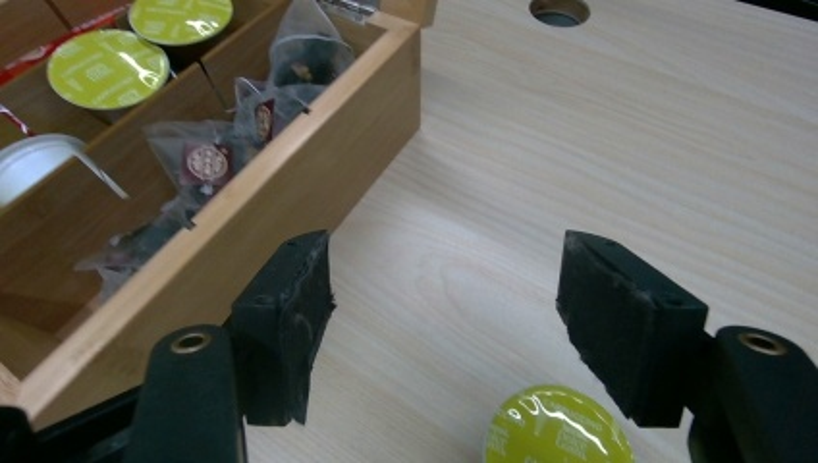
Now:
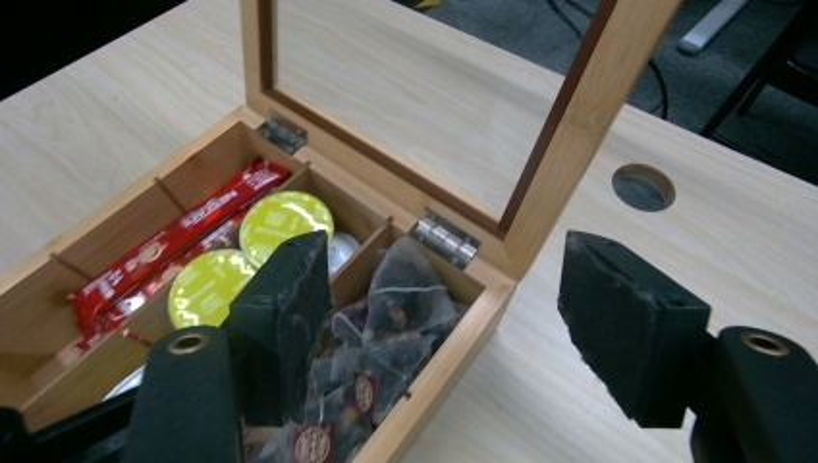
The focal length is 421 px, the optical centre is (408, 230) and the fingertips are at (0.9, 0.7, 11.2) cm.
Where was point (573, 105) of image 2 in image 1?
out of view
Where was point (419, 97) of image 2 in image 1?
out of view
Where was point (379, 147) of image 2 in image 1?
out of view
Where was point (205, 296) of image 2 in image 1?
[90, 65]
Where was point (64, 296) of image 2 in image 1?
out of view
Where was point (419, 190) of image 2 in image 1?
out of view
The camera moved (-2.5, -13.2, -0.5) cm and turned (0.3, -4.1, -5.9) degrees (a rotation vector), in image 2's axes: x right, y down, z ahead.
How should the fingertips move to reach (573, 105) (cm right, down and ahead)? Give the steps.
In image 1: out of view, so can't triangulate
Depth ≈ 16.6 cm
Right of the camera = (x - centre x) * depth / focal length = (573 - 408) * 16.6 / 421 = 6.5 cm
Down from the camera = (y - centre y) * depth / focal length = (105 - 230) * 16.6 / 421 = -4.9 cm
Offset = (right, down, depth) - fingertips = (6.5, -4.9, 16.6) - (0.9, 0.7, 11.2) = (5.6, -5.6, 5.4) cm
Between the fingers? no
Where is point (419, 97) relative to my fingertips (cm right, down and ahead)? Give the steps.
In image 1: out of view, so can't triangulate
Depth ≈ 23.2 cm
Right of the camera = (x - centre x) * depth / focal length = (419 - 408) * 23.2 / 421 = 0.6 cm
Down from the camera = (y - centre y) * depth / focal length = (97 - 230) * 23.2 / 421 = -7.3 cm
Offset = (right, down, depth) - fingertips = (0.6, -7.3, 23.2) - (0.9, 0.7, 11.2) = (-0.3, -8.0, 12.0) cm
Between the fingers? no
